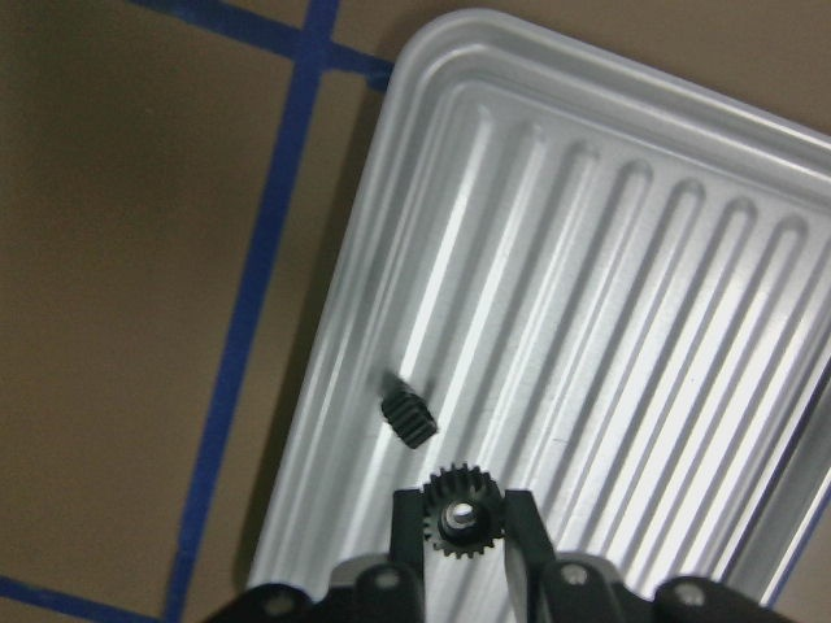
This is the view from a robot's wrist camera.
**How wide is the small black bearing gear @ (462, 499), for grasping purposes?**
0.019 m

**Is the silver ribbed tray or is the small black bearing gear @ (462, 499) the farther one from the camera?**
the silver ribbed tray

**need distance the small black bearing gear @ (462, 499) to the silver ribbed tray @ (587, 252)**
0.109 m

